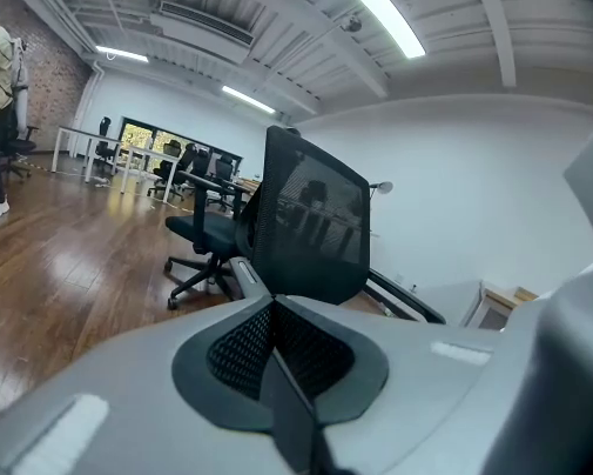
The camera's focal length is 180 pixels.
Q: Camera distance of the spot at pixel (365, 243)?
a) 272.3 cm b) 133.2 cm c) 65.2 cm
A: c) 65.2 cm
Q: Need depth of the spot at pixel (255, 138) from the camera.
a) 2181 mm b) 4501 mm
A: b) 4501 mm
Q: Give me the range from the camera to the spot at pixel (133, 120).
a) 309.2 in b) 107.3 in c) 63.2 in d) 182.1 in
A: b) 107.3 in
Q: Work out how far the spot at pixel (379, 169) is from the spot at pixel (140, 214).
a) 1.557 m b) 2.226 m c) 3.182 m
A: c) 3.182 m
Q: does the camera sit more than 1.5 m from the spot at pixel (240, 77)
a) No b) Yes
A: b) Yes
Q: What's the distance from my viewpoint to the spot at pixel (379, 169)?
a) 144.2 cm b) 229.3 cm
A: b) 229.3 cm
